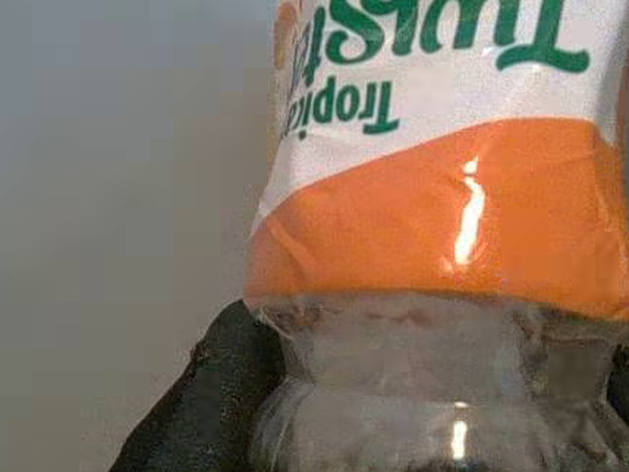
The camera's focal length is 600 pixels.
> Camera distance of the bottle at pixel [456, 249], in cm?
5.9
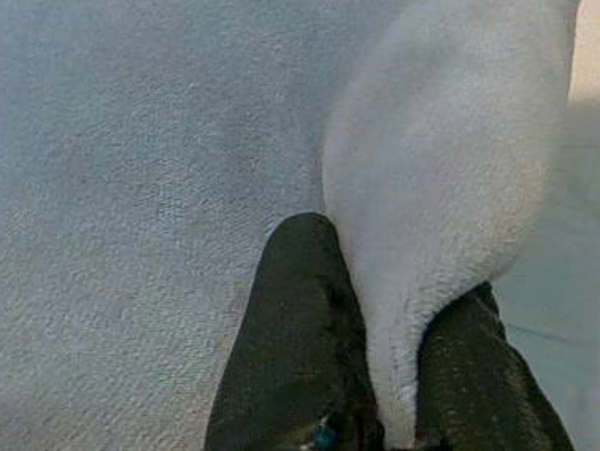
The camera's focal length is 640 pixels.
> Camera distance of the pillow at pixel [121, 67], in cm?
11.2
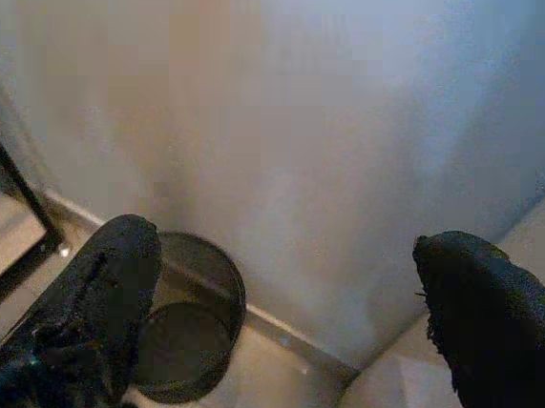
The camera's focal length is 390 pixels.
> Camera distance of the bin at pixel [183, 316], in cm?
82.3
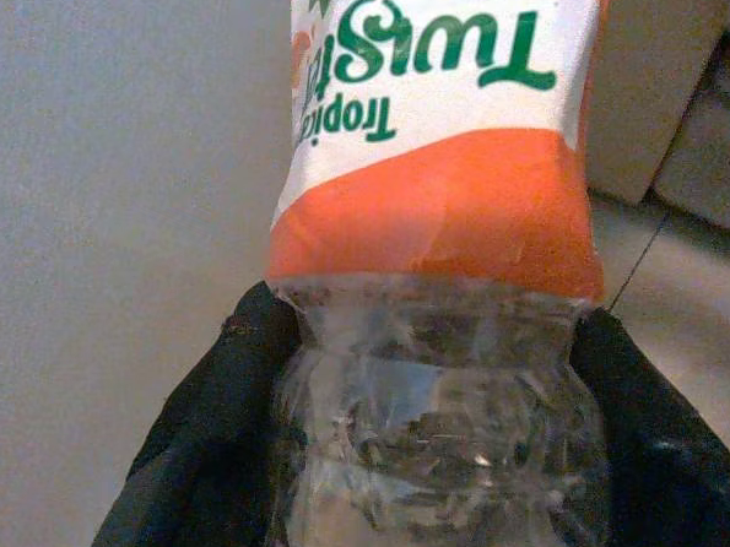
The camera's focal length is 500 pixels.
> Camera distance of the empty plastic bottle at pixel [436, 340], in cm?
6.6
